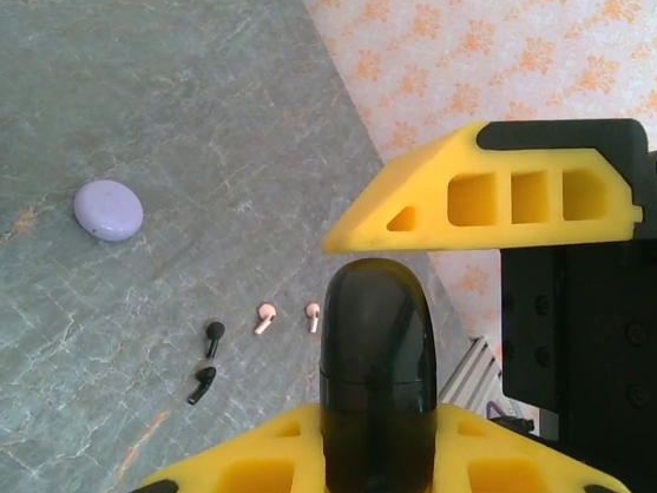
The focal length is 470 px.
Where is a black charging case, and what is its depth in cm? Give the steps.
Pixel: (374, 353)
Endpoints: (320, 386), (435, 386)
Apparent size = 435 - 320 = 115 px
Actual size ≈ 1.9 cm
Distance = focal length · actual size / apparent size = 470 · 1.9 / 115 = 7.8 cm
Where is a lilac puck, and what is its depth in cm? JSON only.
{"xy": [107, 209], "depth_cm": 35.1}
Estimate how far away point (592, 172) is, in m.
0.10
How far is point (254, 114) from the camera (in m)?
0.56
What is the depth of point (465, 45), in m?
0.73
